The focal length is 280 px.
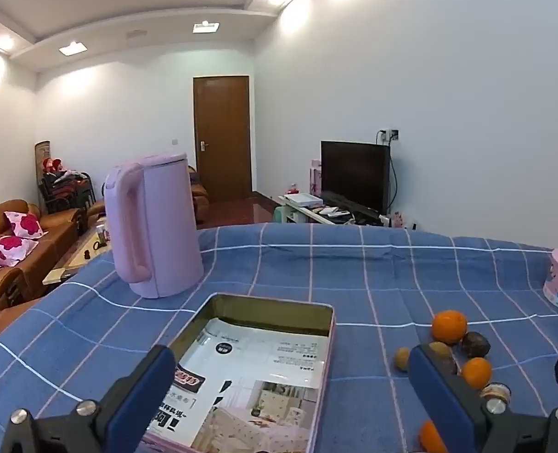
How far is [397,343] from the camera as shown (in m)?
0.289

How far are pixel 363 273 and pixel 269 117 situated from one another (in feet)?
11.872

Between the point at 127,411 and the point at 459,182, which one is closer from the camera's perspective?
the point at 127,411

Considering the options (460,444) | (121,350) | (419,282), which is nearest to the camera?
(460,444)

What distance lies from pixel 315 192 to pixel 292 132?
0.974 metres

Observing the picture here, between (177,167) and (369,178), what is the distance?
1.562m

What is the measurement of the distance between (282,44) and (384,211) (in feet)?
8.721

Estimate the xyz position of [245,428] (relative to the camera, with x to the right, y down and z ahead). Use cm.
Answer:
(-3.1, 17.0, 19.2)

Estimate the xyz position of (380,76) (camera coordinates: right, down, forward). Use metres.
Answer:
(0.681, -1.068, 1.662)

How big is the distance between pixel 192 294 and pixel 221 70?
4.413 m

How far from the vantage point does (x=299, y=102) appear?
2.826m

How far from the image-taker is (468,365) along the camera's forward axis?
21.2 cm

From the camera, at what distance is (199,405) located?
215 mm

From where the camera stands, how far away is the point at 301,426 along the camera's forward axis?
0.636 ft

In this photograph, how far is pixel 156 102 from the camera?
3656mm

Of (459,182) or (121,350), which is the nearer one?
(121,350)

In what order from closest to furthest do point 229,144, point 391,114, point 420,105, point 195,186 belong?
point 420,105 < point 391,114 < point 195,186 < point 229,144

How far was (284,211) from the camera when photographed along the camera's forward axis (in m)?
2.572

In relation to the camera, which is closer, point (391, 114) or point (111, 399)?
point (111, 399)

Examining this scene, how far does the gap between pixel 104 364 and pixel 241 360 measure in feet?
0.559

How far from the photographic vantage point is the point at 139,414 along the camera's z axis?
2.47 inches

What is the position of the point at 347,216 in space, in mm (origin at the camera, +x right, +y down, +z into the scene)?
(469, -72, 1901)

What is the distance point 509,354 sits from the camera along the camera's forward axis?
235mm
